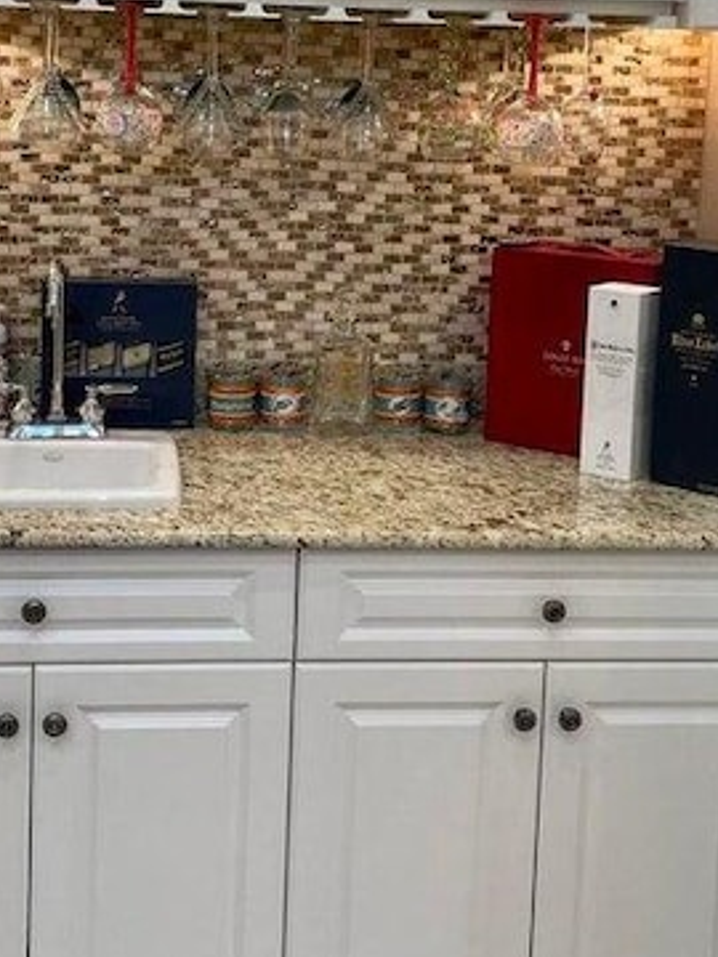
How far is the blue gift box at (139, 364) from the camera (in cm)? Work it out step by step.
Endpoints: (131, 276), (131, 430)
Actual span ≈ 25.7 cm
Apparent span = 430 - 276 = 154 px
Focal length ≈ 1670 px
Distance = focal length · actual span / apparent span = 1670 · 25.7 / 154 = 278.7 cm
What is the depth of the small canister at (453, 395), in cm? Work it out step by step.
Endpoints: (449, 365), (449, 434)
Actual span ≈ 11.9 cm
Apparent span = 434 - 365 = 69 px
Distance = focal length · actual span / apparent span = 1670 · 11.9 / 69 = 288.0 cm
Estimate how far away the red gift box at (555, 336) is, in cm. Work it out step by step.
Endpoints: (570, 242), (570, 458)
Actual span ≈ 35.6 cm
Apparent span = 458 - 242 = 216 px
Distance = focal length · actual span / apparent span = 1670 · 35.6 / 216 = 275.2 cm
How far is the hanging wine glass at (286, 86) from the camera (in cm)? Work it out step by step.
Endpoints: (286, 17), (285, 156)
Actual span ≈ 23.0 cm
Apparent span = √((286 - 285)² + (156 - 17)²) = 139 px
Distance = focal length · actual span / apparent span = 1670 · 23.0 / 139 = 276.3 cm
